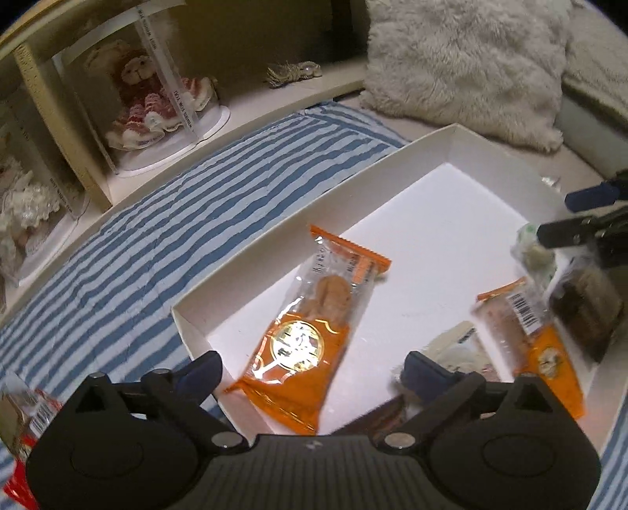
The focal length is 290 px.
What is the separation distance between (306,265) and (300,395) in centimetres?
10.4

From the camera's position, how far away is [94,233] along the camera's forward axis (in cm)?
28.3

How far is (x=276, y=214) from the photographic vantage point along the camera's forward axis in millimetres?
256

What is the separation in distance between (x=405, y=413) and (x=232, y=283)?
14.1 cm

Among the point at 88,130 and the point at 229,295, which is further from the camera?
the point at 88,130

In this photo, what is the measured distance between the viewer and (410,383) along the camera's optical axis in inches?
5.31

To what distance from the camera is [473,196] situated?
26.3 centimetres

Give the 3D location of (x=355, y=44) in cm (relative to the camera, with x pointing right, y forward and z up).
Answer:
(10.8, 55.6, 61.8)

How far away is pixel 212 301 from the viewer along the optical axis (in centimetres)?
18.9

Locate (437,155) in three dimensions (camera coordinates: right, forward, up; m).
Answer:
(0.133, 0.270, 0.138)

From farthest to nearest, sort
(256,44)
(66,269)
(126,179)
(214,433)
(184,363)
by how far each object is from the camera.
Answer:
(256,44) → (126,179) → (66,269) → (184,363) → (214,433)

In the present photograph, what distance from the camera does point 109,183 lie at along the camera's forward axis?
32.1 centimetres

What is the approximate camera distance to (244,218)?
10.14 inches

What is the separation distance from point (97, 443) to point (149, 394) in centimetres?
3.1

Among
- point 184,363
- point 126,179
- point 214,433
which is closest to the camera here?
point 214,433

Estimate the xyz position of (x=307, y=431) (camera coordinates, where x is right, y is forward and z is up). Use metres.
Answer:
(-0.004, 0.160, -0.087)

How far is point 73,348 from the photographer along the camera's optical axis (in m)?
0.199

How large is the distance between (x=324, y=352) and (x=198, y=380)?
77mm

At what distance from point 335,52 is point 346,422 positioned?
2.408ft

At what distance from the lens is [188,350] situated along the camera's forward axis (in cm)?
15.4

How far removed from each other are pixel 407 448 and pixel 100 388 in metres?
0.090

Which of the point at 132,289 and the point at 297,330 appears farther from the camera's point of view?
the point at 132,289

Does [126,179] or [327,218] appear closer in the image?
[327,218]
